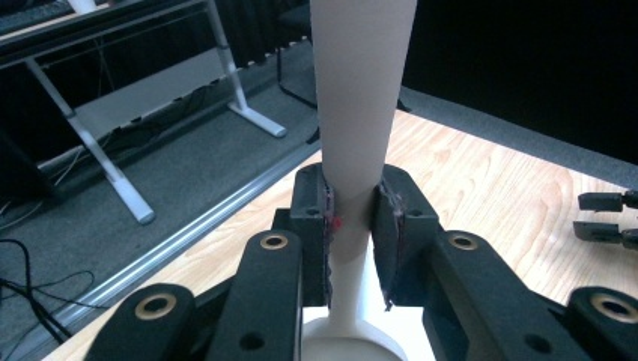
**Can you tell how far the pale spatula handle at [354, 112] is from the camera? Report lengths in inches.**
2.9 inches

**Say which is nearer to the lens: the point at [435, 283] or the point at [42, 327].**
the point at [435, 283]

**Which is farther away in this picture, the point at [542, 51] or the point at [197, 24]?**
the point at [197, 24]

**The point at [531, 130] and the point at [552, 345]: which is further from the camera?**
the point at [531, 130]

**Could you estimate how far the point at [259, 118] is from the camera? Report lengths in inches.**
66.7 inches

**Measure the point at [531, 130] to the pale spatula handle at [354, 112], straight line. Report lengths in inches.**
60.9 inches

